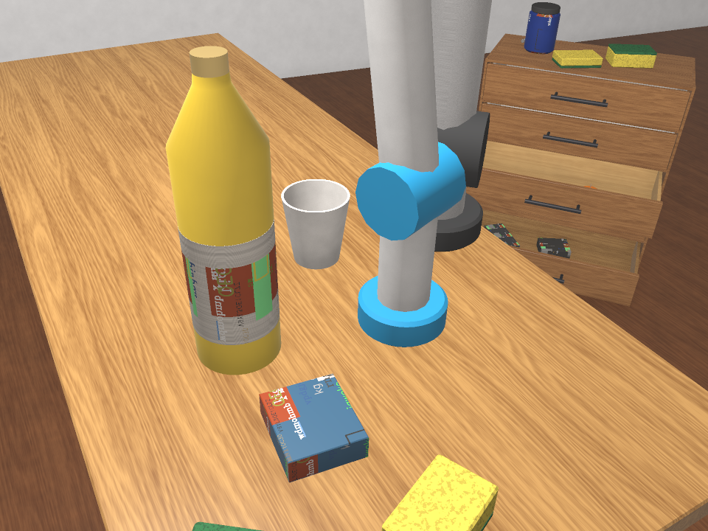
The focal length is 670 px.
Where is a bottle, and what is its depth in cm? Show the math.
Location: (225, 220)
Edge pixels: (176, 217), (272, 202)
Apparent size = √((272 − 176)² + (217 − 202)²) = 97 px
Physical size ≈ 8.5 cm
Distance = focal length × physical size ÷ apparent size = 670 × 8.5 ÷ 97 = 58.7 cm
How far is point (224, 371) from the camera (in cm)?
67.7
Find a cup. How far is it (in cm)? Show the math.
Location: (316, 227)
Edge pixels: (315, 179), (315, 268)
Apparent size = 268 − 179 = 89 px
Physical size ≈ 11.1 cm
Distance = focal length × physical size ÷ apparent size = 670 × 11.1 ÷ 89 = 83.6 cm
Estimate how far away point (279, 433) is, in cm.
58.4
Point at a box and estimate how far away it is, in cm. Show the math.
Location: (313, 427)
Edge pixels: (271, 439), (354, 412)
Apparent size = √((354 − 271)² + (439 − 412)²) = 87 px
Physical size ≈ 7.7 cm
Distance = focal length × physical size ÷ apparent size = 670 × 7.7 ÷ 87 = 59.3 cm
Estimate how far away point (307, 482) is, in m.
0.574
